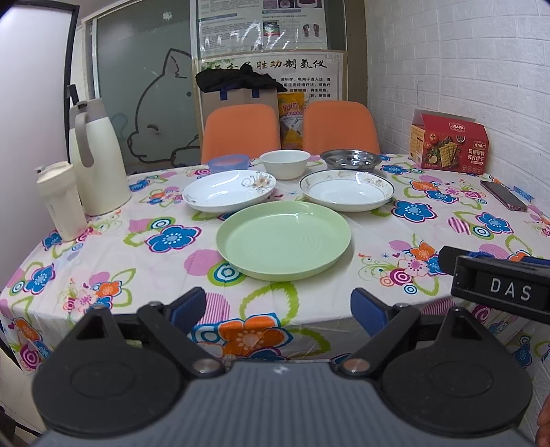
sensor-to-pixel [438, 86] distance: 74 cm.
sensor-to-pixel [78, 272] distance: 29 cm.
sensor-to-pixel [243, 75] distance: 122 cm.
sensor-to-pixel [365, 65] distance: 133 cm.
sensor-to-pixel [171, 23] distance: 112 cm.
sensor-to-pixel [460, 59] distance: 56 cm.
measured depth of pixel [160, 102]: 141 cm.
